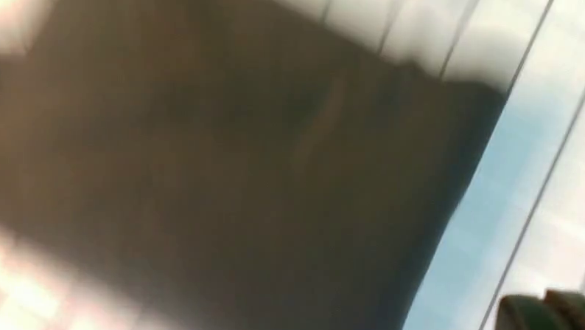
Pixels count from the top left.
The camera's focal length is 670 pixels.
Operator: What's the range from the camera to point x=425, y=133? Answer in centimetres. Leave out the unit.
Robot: 43.7
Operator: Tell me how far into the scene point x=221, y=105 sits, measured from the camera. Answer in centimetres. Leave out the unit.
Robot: 44.7
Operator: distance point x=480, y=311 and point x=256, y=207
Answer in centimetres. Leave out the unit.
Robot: 15.4
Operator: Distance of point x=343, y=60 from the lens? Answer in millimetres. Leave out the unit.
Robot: 448
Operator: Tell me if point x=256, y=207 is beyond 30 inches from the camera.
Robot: No.
